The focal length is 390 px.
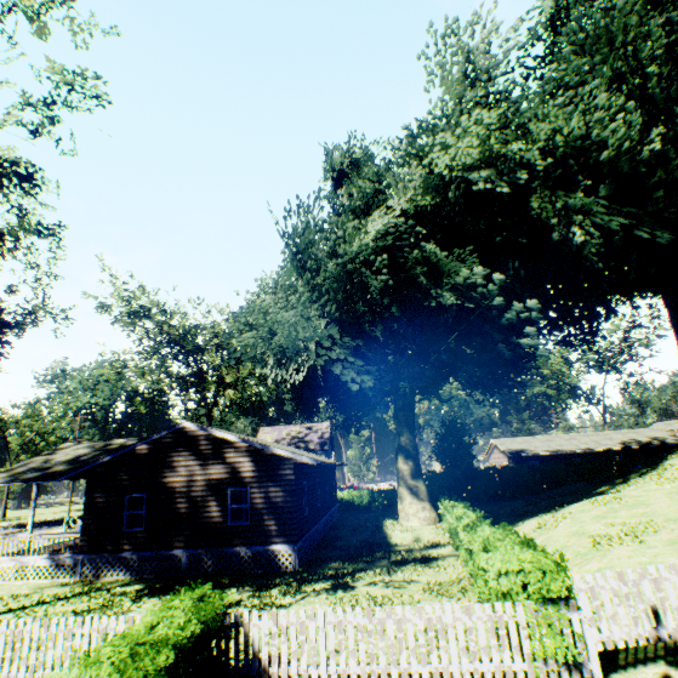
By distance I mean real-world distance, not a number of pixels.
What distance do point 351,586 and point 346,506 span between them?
2733 centimetres

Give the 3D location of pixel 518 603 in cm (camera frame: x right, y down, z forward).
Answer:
(345, 512, 744)

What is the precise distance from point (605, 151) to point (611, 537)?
1646 cm

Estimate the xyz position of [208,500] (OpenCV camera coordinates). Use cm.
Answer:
(-607, 745, 1746)

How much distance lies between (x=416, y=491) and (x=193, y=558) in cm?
1395

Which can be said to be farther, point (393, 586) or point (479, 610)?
point (393, 586)

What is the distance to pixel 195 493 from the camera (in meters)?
17.6

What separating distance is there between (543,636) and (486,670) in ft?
4.09

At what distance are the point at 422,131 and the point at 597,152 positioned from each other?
26.2 feet

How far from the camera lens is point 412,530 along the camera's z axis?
2232 cm

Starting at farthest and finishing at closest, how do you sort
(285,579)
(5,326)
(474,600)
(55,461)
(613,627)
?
1. (55,461)
2. (5,326)
3. (285,579)
4. (474,600)
5. (613,627)

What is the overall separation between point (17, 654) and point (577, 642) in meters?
11.4

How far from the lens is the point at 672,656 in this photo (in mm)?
7326

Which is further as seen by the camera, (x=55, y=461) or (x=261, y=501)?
(x=55, y=461)

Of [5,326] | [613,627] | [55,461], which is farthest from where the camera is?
[55,461]

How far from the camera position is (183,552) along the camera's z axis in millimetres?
16831

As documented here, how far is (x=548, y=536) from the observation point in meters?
15.0

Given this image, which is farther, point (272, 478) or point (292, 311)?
point (292, 311)

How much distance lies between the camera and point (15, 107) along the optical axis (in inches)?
548

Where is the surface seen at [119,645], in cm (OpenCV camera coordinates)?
(-343, 478, 578)

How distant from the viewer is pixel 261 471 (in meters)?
17.7

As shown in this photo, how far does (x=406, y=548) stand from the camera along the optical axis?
19422mm

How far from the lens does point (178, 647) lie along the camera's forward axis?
19.4 ft
